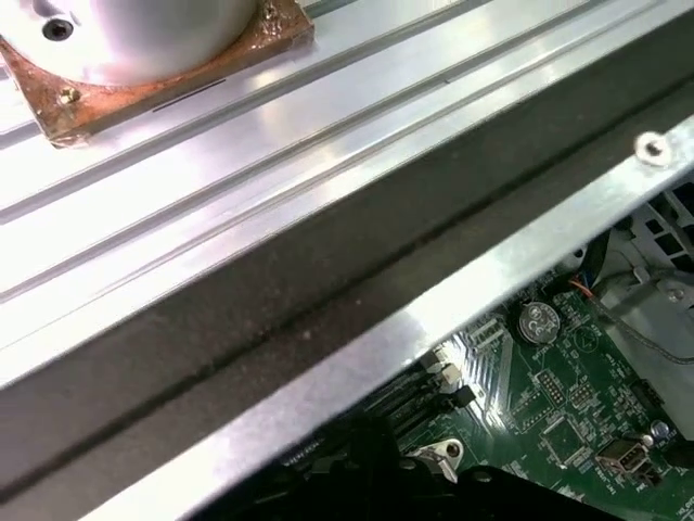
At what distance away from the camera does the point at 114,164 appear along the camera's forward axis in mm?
224

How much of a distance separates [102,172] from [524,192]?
0.231m

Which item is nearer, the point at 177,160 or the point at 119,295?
the point at 119,295

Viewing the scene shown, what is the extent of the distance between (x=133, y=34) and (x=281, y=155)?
9.1 cm

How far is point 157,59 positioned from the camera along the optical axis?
0.223 metres

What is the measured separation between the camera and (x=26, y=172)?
0.218 meters

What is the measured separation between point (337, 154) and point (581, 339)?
0.158 metres

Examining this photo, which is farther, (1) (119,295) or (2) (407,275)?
(1) (119,295)

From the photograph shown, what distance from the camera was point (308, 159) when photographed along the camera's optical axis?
0.787ft

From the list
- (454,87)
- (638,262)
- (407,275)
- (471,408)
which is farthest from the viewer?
(454,87)

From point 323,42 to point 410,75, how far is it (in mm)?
57

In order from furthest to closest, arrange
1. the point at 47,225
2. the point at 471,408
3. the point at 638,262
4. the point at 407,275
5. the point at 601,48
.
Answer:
the point at 601,48 → the point at 638,262 → the point at 47,225 → the point at 471,408 → the point at 407,275

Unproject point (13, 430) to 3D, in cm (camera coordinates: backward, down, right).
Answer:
(-3.7, 1.4, -2.9)

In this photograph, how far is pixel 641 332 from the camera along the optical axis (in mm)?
222

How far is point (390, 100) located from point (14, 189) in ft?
0.681

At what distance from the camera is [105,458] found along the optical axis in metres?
0.038

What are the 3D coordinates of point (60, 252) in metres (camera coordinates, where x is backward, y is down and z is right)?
(-0.209, -0.007, -0.141)

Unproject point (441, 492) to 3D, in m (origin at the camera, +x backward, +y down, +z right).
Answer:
(-0.099, 0.053, 0.022)

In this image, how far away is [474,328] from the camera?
20.1 cm

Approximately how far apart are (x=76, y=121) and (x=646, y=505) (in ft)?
1.076

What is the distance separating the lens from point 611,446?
0.191 meters

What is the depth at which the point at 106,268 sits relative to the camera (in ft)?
0.690

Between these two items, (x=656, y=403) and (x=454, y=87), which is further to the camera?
(x=454, y=87)
